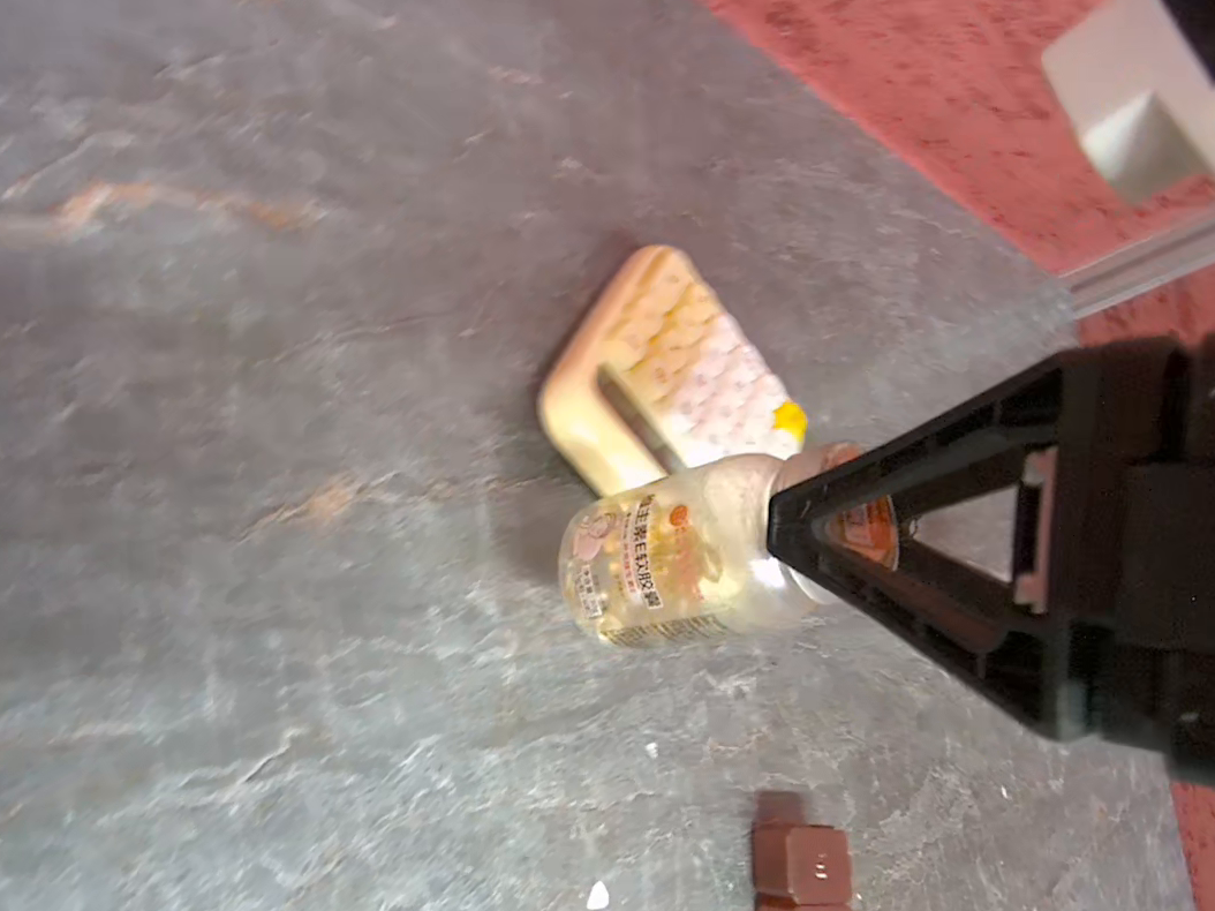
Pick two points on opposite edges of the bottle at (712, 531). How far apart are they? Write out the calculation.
Actual size ≈ 4.9 cm
Endpoints: (702, 466), (730, 634)
Size in pixels = √((730 − 702)² + (634 − 466)²) = 170 px
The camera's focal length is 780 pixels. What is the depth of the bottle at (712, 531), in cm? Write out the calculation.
Distance from the camera = focal length × actual size ÷ size in pixels = 780 × 4.9 ÷ 170 = 22.5 cm
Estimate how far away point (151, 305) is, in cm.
24.8
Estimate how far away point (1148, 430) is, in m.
0.126
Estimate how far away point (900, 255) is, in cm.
56.6
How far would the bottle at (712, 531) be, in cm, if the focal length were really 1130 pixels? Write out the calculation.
Distance from the camera = focal length × actual size ÷ size in pixels = 1130 × 4.9 ÷ 170 = 32.6 cm
